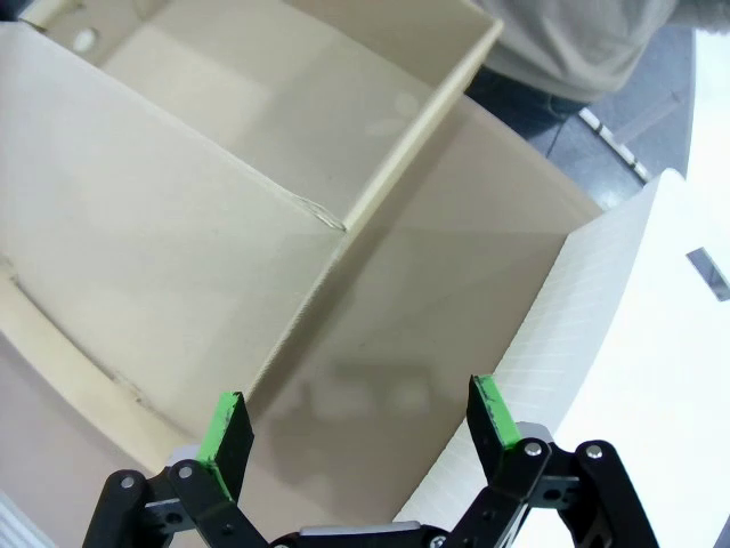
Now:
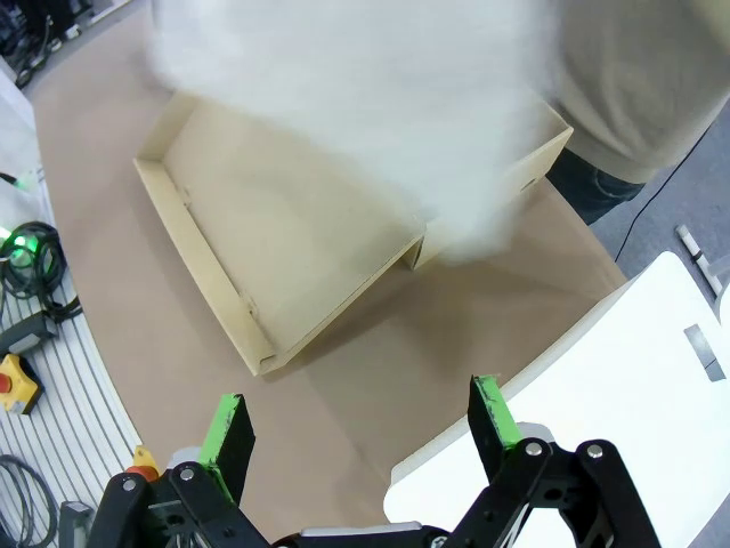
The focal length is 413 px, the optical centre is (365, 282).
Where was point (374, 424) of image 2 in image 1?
[350, 484]
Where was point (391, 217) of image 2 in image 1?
[285, 230]
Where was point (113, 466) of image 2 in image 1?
out of view
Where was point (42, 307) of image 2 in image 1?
out of view
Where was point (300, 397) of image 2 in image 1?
[246, 486]
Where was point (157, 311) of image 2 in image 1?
[36, 431]
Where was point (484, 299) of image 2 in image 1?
[433, 279]
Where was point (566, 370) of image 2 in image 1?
[601, 379]
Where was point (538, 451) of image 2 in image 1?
on the gripper
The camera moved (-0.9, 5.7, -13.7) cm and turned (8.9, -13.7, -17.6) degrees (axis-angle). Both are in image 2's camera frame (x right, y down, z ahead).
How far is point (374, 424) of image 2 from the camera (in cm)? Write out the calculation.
Match in image 1: (350, 484)
Lens distortion: too large to triangulate
Depth by eye ≈ 41.2 cm
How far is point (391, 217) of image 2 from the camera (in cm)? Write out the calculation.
Match in image 1: (285, 230)
Lens distortion: small
Without the rotation = (285, 230) rotated by (-8.9, 13.7, 17.6) degrees = (393, 288)
Parallax in y = 288 − 217 = 71 px
Pixels from centre = 288 − 282 = 6 px
Depth = (focal length × move down − pixels from centre × move ahead) / parallax = (413 × 5.7 − 6 × (-13.7)) / 71 = (2354.1 − (-82.2)) / 71 = 2436.3 / 71 = 34.3 cm
